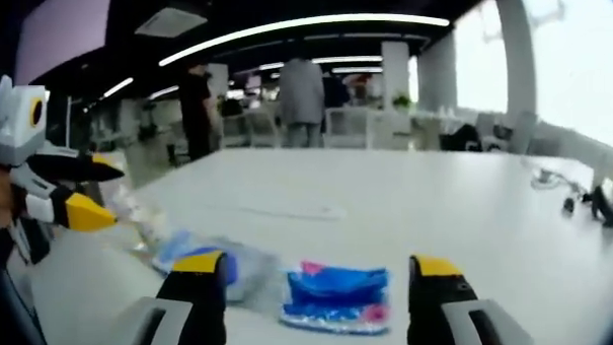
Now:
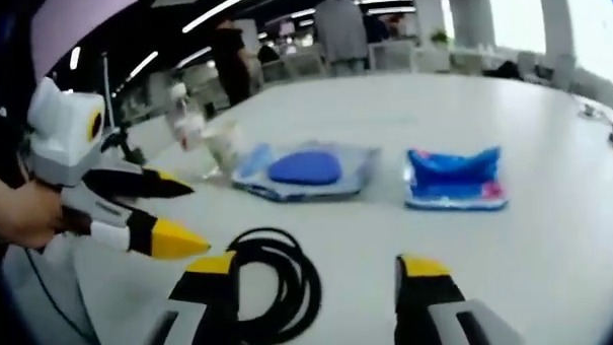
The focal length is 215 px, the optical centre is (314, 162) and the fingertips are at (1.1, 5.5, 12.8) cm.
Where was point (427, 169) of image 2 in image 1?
[303, 291]
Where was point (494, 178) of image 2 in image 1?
[381, 300]
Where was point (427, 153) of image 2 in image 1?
[317, 267]
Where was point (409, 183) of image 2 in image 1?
[284, 302]
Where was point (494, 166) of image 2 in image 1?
[381, 291]
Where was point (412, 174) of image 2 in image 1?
[289, 293]
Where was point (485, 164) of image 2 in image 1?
[370, 291]
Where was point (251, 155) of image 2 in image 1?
[172, 242]
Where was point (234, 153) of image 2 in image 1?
[157, 238]
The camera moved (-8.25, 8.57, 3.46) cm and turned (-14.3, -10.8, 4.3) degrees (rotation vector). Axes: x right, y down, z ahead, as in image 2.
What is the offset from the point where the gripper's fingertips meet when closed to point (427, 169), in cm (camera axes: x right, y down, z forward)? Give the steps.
In image 1: (303, 291)
Lens distortion: too large to triangulate
Depth ≈ 21.9 cm
Right of the camera ≈ 12.7 cm
Down from the camera ≈ 0.9 cm
Offset = (right, down, depth) - fingertips = (12.7, 0.9, 21.9) - (1.1, 5.5, 12.8) = (11.6, -4.6, 9.1) cm
Between the fingers? no
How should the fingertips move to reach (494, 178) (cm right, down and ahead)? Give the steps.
In image 1: (381, 300)
Lens distortion: too large to triangulate
Depth ≈ 19.2 cm
Right of the camera ≈ 21.9 cm
Down from the camera ≈ 1.9 cm
Offset = (right, down, depth) - fingertips = (21.9, 1.9, 19.2) - (1.1, 5.5, 12.8) = (20.8, -3.6, 6.4) cm
Between the fingers? no
